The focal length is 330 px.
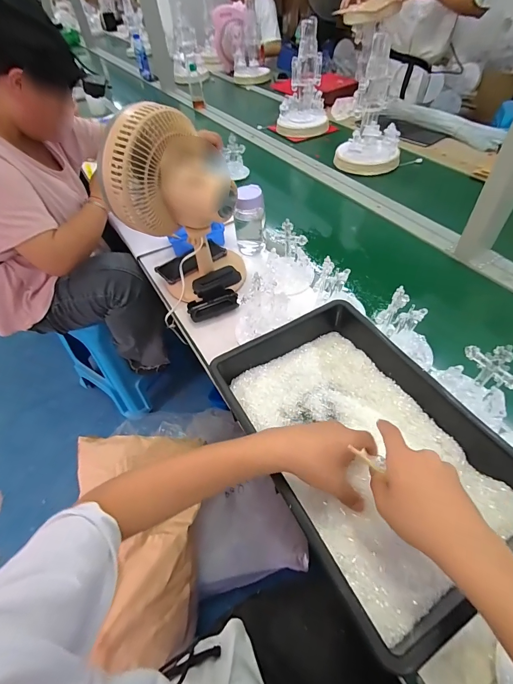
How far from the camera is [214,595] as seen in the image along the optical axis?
35.56 inches

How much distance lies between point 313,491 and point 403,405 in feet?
0.676

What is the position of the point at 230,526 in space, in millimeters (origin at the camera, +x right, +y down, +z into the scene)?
(-76, 540, 965)

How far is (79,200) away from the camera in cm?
95.1

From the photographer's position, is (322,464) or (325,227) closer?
(322,464)

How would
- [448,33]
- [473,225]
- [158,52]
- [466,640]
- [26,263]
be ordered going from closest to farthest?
[466,640], [473,225], [26,263], [448,33], [158,52]

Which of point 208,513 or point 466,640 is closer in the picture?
point 466,640

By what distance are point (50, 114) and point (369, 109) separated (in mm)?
915

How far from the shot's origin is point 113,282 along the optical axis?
34.91 inches

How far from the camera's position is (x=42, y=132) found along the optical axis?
83.1 centimetres

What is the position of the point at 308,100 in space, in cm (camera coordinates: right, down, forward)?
(21.7, -100.0, 136.7)

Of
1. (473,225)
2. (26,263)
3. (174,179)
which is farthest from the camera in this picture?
(26,263)

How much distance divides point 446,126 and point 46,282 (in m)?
1.482

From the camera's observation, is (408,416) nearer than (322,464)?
No

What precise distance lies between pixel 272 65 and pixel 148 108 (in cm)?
231.0

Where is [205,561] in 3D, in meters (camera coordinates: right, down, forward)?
(-0.145, 0.620, 0.932)

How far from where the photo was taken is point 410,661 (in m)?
0.296

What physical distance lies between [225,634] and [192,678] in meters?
0.069

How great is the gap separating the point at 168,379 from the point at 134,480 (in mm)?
1118

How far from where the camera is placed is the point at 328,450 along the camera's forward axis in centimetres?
38.0

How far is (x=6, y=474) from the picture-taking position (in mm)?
1676

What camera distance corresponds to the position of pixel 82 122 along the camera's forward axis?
967mm

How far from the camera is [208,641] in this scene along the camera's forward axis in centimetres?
47.4
